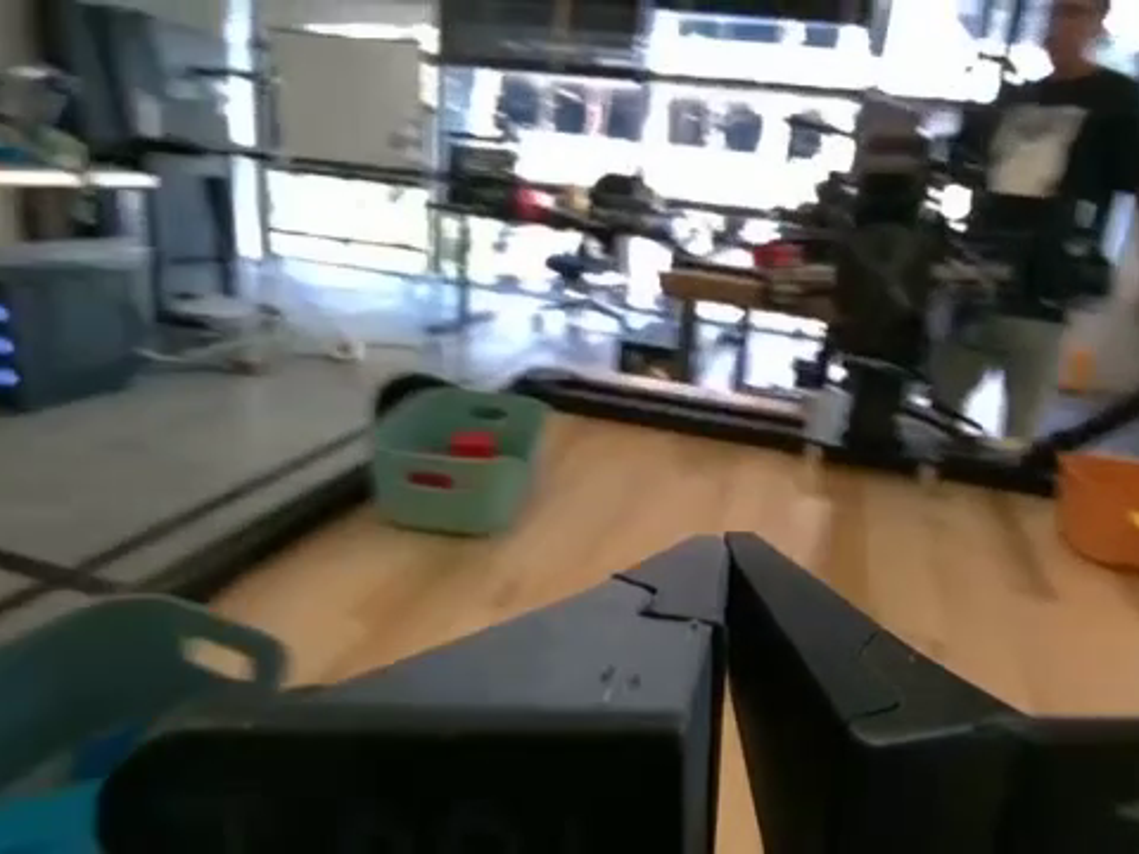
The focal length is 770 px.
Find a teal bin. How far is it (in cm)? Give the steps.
Position in the image: (447, 494)
Opposite edges: (373, 450), (533, 470)
Span in the image = sqrt((533 - 373)^2 + (470 - 450)^2) = 161 px
True span ≈ 10.7 cm
Distance = focal length * true span / span in the image = 770 * 10.7 / 161 = 51.2 cm
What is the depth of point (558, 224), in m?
4.565
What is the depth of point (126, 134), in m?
3.594
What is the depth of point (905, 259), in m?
0.539
